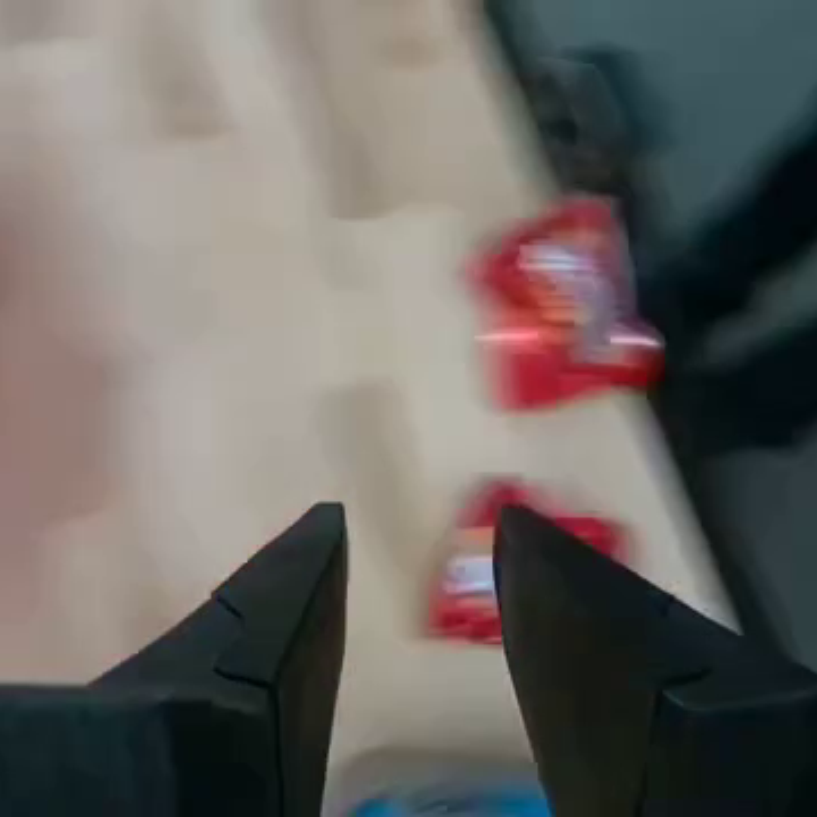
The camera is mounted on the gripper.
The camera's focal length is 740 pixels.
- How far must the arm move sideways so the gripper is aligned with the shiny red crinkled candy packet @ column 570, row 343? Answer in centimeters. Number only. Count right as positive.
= 7.8
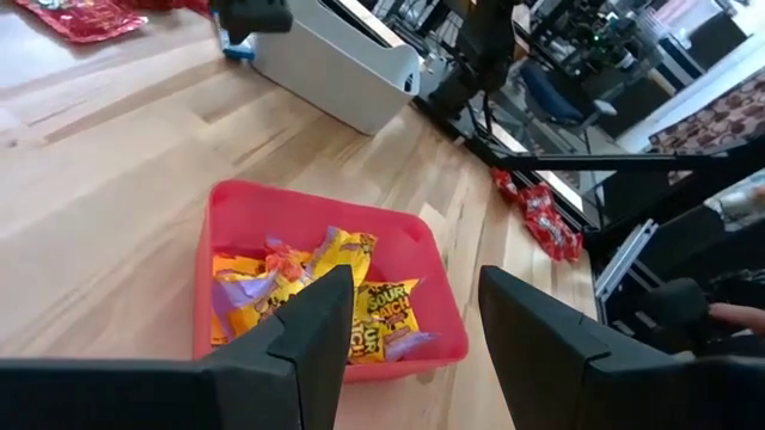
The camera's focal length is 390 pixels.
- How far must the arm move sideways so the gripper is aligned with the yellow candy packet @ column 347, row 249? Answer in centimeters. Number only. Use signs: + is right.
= -4.1
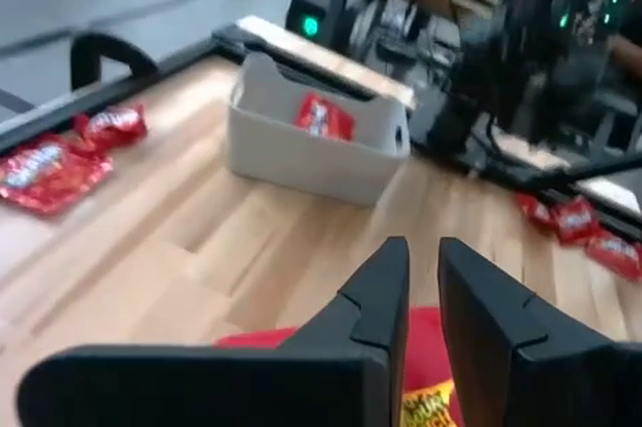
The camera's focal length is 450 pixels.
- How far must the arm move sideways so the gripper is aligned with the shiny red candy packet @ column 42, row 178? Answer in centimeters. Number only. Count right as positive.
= -30.6
